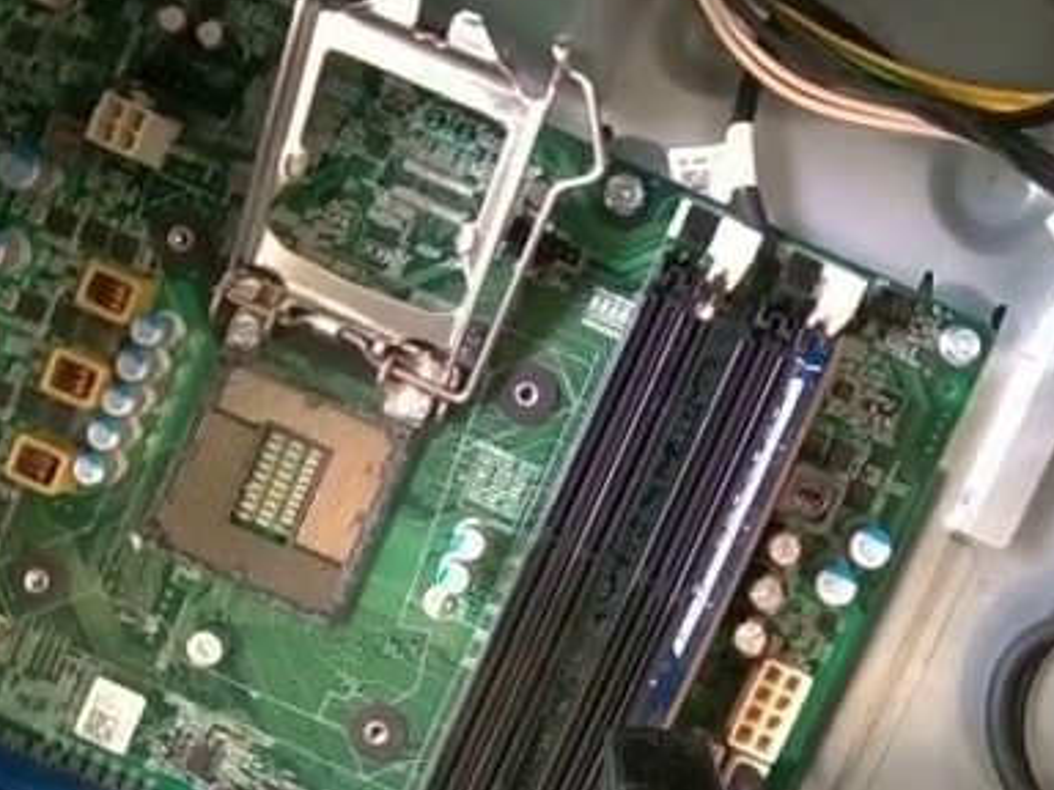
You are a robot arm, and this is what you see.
Find the real distance, not the image one, between the CPU socket at (x=295, y=478) and the white connector at (x=767, y=709). Give it in millimetres. Use a full sentence. Answer: The real-world distance between the CPU socket at (x=295, y=478) and the white connector at (x=767, y=709) is approximately 103 millimetres.
To pick up the CPU socket at (x=295, y=478), how wide is it across? Give it in millimetres. Use a full sentence. Answer: The real width of the CPU socket at (x=295, y=478) is roughly 40 millimetres.
the depth at the white connector at (x=767, y=709)? Give it in millimetres. Use a full sentence. Answer: The depth at the white connector at (x=767, y=709) is 208 millimetres.
From where the camera stands, is the CPU socket at (x=295, y=478) or the ram at (x=761, y=484) closer? Use a full sentence. Answer: Looking at the CPU socket at (x=295, y=478) and the ram at (x=761, y=484), what sits nearer the lens is the ram.
